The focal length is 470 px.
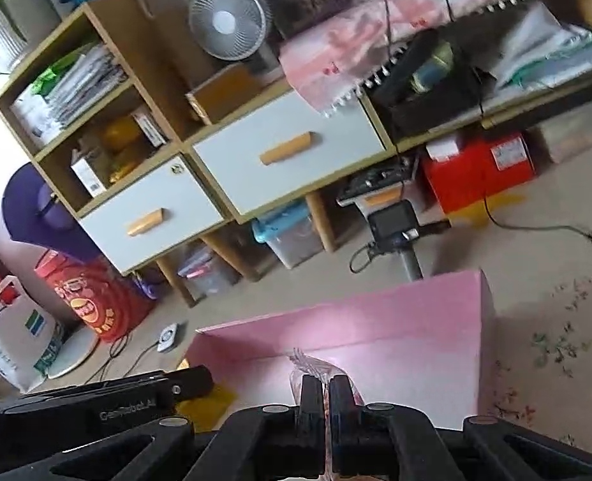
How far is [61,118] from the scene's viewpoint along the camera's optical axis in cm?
100.5

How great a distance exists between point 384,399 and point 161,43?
1016mm

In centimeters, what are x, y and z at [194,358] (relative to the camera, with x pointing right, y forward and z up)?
(-8.8, 39.2, -10.0)

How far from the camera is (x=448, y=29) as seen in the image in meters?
0.82

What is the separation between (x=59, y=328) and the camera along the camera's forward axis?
165.3cm

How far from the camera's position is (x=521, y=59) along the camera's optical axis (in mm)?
814

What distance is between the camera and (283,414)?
0.317ft

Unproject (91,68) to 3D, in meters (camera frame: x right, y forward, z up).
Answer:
(-0.449, 0.924, 0.379)

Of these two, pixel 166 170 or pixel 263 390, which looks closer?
pixel 263 390

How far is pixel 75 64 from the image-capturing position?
932 millimetres

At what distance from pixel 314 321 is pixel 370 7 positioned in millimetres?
763

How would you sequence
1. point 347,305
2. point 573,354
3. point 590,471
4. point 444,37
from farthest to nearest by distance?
point 444,37 > point 347,305 > point 573,354 > point 590,471

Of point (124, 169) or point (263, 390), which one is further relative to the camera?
point (124, 169)

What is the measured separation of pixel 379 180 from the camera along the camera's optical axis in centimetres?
100.9

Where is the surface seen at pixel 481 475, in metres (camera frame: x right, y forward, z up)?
(0.032, 0.070, -0.040)

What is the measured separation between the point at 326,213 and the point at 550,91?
1.879 feet

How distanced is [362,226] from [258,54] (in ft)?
1.59

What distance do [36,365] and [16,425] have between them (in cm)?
161.3

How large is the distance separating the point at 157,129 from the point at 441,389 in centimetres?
104.6

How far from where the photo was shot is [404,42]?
32.73 inches

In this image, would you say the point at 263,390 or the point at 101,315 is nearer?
the point at 263,390

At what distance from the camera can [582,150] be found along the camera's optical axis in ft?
2.98

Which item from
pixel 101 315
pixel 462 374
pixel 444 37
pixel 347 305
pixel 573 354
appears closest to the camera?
pixel 573 354
